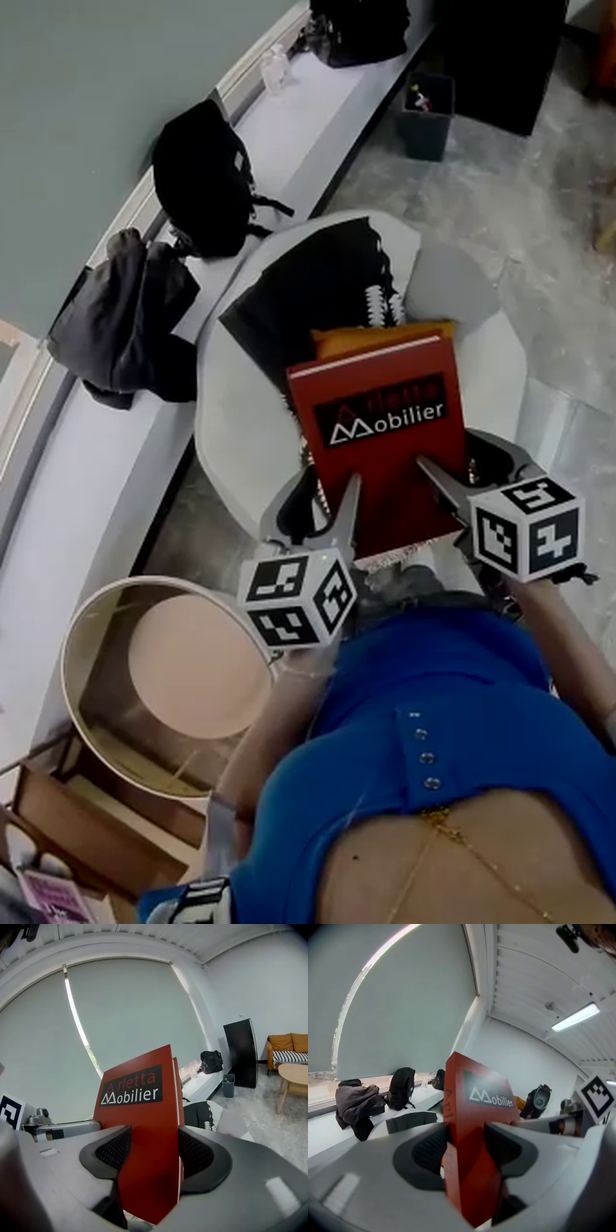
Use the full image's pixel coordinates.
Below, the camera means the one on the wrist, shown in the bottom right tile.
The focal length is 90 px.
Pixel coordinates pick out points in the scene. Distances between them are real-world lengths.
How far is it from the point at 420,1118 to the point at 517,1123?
81.6 centimetres

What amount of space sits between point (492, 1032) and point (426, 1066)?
2418 mm

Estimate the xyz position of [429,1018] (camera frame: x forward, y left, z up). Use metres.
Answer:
(0.868, 0.366, 0.661)

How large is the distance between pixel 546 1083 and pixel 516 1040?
5.869 ft

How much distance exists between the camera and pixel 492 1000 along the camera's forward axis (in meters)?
1.893

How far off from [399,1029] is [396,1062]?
308 millimetres

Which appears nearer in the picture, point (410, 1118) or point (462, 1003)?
point (410, 1118)

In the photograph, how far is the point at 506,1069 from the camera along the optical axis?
2642 millimetres

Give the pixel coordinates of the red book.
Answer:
(480, 1103)

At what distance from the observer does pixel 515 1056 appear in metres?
2.557

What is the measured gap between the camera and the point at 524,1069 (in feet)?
8.278

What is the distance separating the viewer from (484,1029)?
2.679 meters

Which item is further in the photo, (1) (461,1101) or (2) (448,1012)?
(2) (448,1012)

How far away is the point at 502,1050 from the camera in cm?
262.5

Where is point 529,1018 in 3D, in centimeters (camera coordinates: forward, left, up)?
(197.1, -195.4, 173.8)

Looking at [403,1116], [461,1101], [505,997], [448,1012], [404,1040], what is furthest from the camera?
[505,997]

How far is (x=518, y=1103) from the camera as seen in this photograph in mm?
2443

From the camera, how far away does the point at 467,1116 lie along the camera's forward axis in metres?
0.111
